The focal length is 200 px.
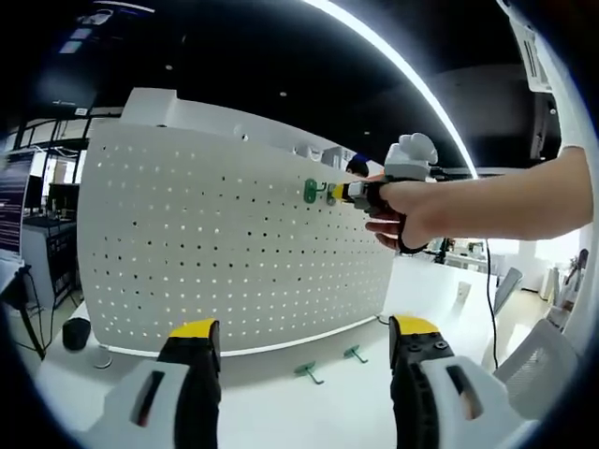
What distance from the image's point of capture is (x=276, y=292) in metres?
0.336

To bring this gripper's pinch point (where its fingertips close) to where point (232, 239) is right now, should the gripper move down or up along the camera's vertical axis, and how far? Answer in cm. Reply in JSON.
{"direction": "up", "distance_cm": 3.3}

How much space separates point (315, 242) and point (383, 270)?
0.848 feet

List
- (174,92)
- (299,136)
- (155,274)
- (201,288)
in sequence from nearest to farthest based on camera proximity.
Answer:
(155,274), (201,288), (174,92), (299,136)

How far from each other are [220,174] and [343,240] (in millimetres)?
269

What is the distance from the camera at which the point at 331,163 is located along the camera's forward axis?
287.3 cm

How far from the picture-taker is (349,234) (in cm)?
41.5

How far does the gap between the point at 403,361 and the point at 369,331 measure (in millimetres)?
452

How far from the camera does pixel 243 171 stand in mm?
281

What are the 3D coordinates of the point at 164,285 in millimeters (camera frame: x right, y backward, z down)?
(-205, -232, 85)

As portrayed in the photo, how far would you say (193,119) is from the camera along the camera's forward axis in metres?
2.135

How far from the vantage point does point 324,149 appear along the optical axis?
3.329m

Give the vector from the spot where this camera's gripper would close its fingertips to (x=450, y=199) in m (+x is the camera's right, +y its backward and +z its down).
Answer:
(0.141, -0.022, -0.077)

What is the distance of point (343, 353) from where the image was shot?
0.349 metres

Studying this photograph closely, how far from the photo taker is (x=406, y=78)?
53.91 inches

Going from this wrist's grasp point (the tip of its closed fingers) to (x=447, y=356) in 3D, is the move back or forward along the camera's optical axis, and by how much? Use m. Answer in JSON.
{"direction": "back", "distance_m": 0.070}

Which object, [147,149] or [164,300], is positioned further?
[164,300]

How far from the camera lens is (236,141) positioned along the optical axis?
10.52 inches

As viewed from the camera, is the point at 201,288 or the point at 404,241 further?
the point at 201,288

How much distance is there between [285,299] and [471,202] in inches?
12.76

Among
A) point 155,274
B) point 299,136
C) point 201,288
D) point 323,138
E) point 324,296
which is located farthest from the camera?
point 323,138

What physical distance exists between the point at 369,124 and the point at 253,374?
3518 millimetres

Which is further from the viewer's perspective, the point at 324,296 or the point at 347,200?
the point at 324,296

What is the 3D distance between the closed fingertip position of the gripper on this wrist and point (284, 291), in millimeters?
231

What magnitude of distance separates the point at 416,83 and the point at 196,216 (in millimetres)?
2313

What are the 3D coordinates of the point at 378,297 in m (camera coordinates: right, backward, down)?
(0.219, -0.516, 0.200)

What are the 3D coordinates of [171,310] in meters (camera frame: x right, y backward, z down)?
(-0.202, -0.239, 0.127)
